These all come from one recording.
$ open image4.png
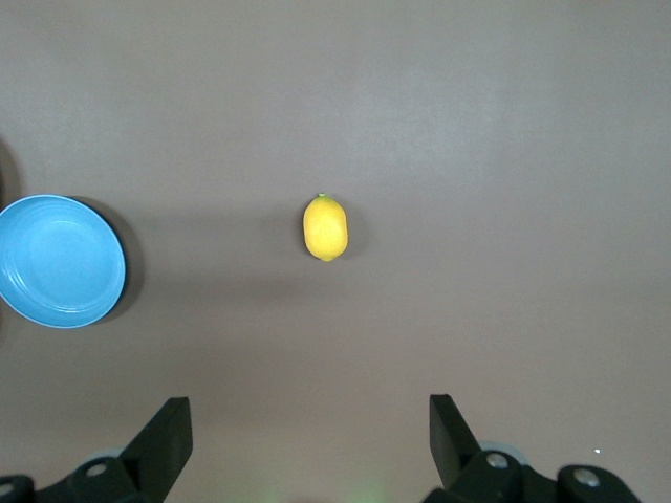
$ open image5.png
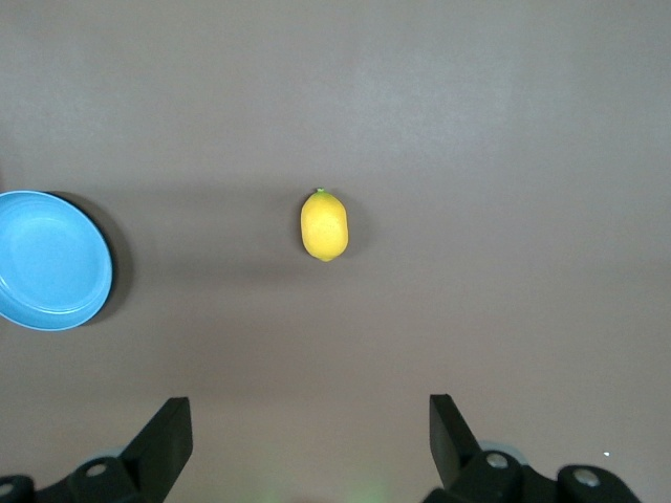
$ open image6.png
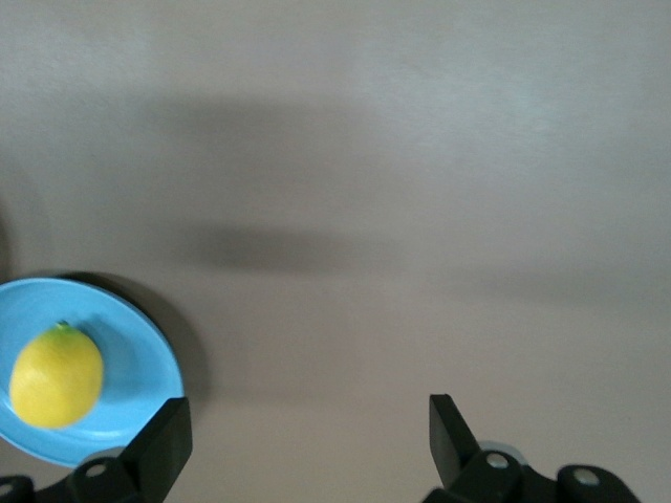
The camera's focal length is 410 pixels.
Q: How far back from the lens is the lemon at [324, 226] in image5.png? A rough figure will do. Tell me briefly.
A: 0.50 m from the camera.
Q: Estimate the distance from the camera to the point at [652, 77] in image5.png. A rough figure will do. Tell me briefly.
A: Around 0.51 m.
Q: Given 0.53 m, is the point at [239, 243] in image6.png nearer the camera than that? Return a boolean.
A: true
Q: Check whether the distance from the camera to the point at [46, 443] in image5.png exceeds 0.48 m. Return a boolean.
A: true
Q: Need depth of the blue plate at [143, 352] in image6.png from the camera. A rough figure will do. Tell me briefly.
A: Somewhere near 0.36 m.
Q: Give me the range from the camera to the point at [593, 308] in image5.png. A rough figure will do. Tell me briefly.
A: It's 0.59 m away.
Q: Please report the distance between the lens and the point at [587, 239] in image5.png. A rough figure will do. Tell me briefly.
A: About 0.56 m.
